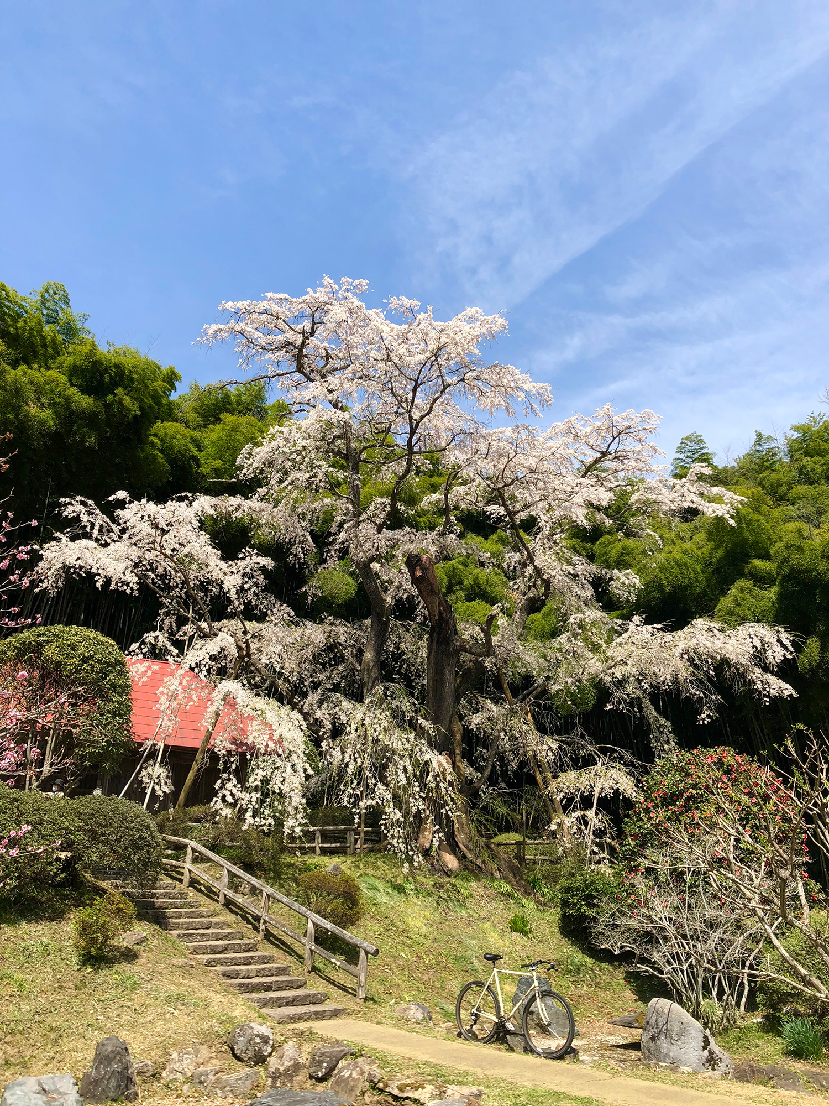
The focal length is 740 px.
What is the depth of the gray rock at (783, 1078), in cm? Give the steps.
Endpoints: (765, 1074), (804, 1083)
Actual size ≈ 38.1 cm
Size in the image = √((804 − 765)² + (1083 − 1074)²) = 40 px
Depth = focal length × actual size ÷ size in the image = 740 × 38.1 ÷ 40 = 704.9 cm
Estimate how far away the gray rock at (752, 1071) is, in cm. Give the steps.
Endpoints: (732, 1070), (769, 1078)
Actual size ≈ 36.0 cm
Size in the image = √((769 − 732)² + (1078 − 1070)²) = 38 px
Depth = focal length × actual size ÷ size in the image = 740 × 36.0 ÷ 38 = 701.1 cm
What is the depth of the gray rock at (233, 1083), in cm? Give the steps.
Endpoints: (207, 1090), (259, 1079)
Actual size ≈ 41.7 cm
Size in the image = √((259 − 207)² + (1090 − 1079)²) = 53 px
Depth = focal length × actual size ÷ size in the image = 740 × 41.7 ÷ 53 = 582.2 cm
